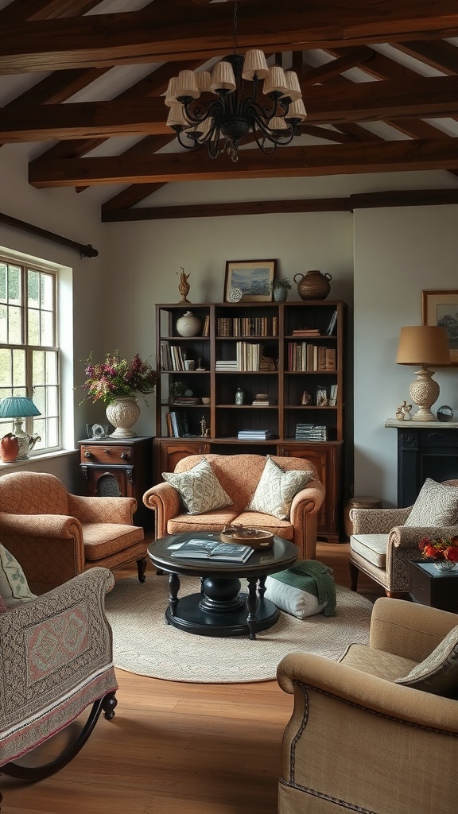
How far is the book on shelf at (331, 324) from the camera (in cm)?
660.9
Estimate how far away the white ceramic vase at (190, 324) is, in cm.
694.5
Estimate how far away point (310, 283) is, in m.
6.633
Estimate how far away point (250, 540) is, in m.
4.266
